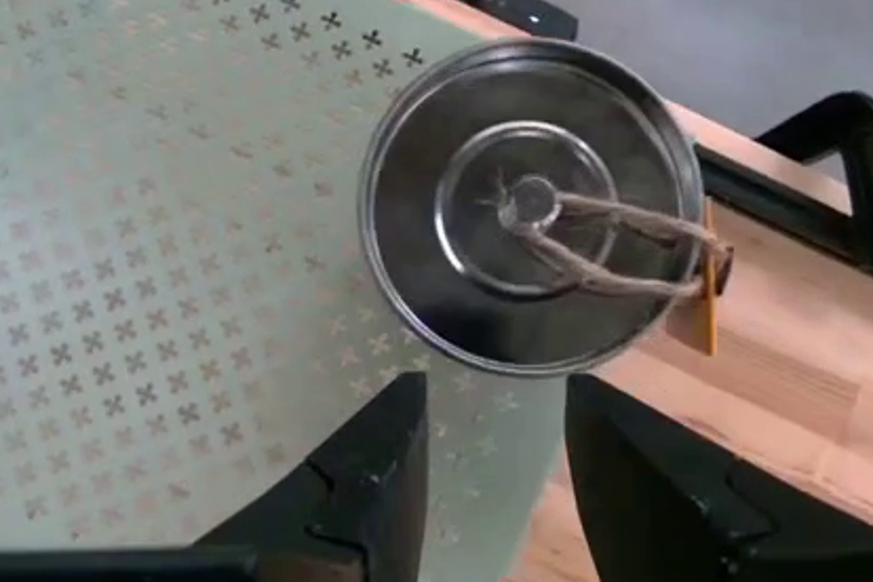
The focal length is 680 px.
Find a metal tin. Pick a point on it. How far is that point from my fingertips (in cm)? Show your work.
Where the fingertips would meet: pixel (509, 397), depth ≈ 10.9 cm
Metal tin: pixel (526, 112), depth ≈ 15.4 cm
Ahead = object depth − fingertip depth = 15.4 − 10.9 = 4.5 cm
Right of the fingertips ≈ 0.8 cm
Down from the fingertips ≈ -5.6 cm
Straight-line distance = √(ahead² + right² + down²) = √(4.5² + 0.8² + (-5.6)²) = 7.2 cm
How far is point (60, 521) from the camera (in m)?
0.224
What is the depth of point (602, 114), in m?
0.154
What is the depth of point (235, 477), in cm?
22.7
